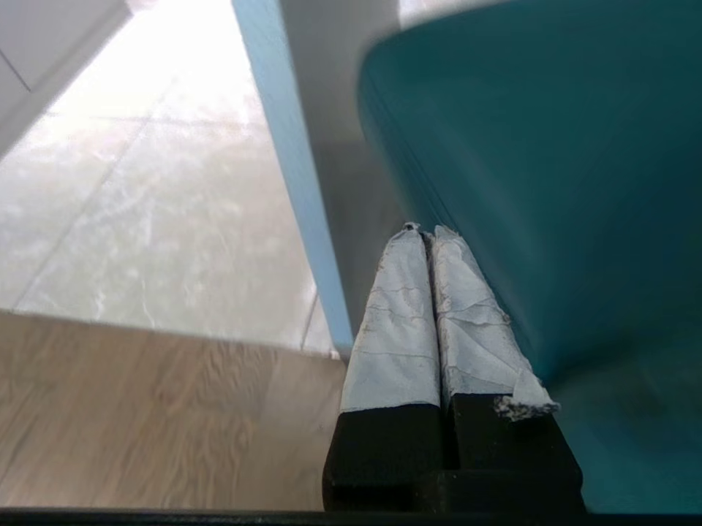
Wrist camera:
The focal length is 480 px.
**Which is the more faraway one, point [49, 371] or point [119, 98]?**
point [119, 98]

**Tell me the distance between the camera and point [276, 286]. Measure in centimetres. Roughly is fine.**
roughly 98 cm

**how far away is point [209, 101] from point [121, 163]
Measure in centimetres. Roughly is fine.**
roughly 30 cm

**please estimate depth for point [46, 300]
Measure in centimetres. Roughly is fine.**
roughly 102 cm

**Of point [54, 236] and point [209, 101], which one is farther from the camera?**
point [209, 101]

**Less than 60 cm between the lens and point [121, 163]? Answer yes or no.**
no

